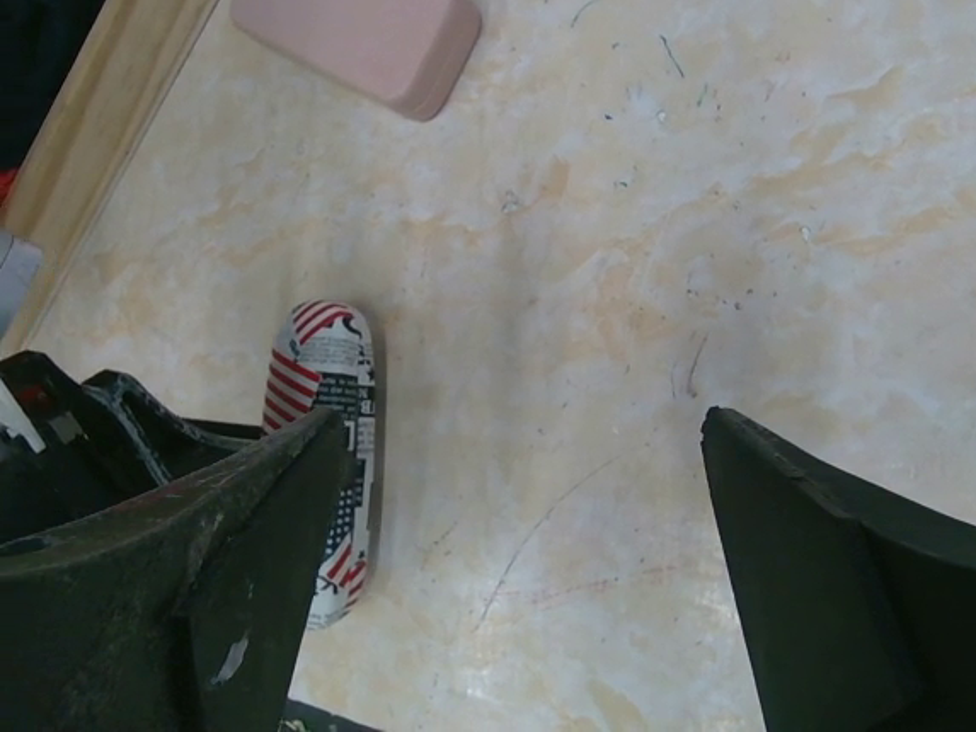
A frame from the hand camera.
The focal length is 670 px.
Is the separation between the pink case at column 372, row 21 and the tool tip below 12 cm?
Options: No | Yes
No
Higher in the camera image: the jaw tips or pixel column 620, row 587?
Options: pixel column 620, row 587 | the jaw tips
the jaw tips
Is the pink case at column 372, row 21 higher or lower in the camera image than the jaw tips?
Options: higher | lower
higher
